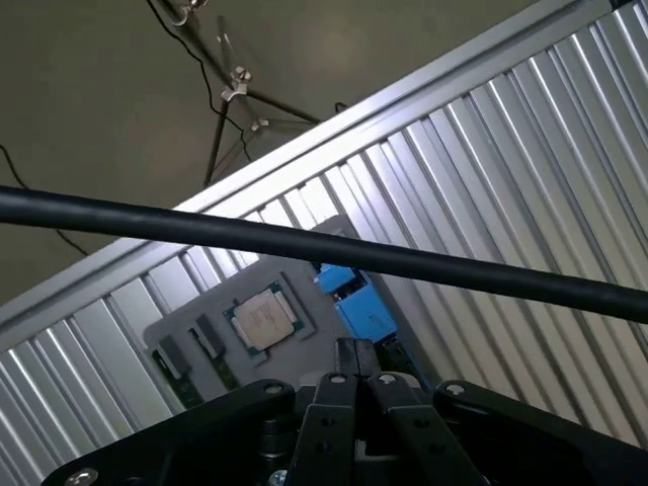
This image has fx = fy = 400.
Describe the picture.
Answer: A black gripper points toward a grey board holding a square chip and blue parts on a ridged silvery surface, with a dark rod or cable crossing in front.
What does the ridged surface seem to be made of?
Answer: It seems to be made of shiny metal.
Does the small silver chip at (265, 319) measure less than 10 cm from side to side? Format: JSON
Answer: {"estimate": true}
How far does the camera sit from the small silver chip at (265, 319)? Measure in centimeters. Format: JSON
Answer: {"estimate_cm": 32.9}
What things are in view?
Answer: A black gripper, a black rod or cable, a ridged surface, a grey board with a square chip and blue parts, and some poles and wires are in view.
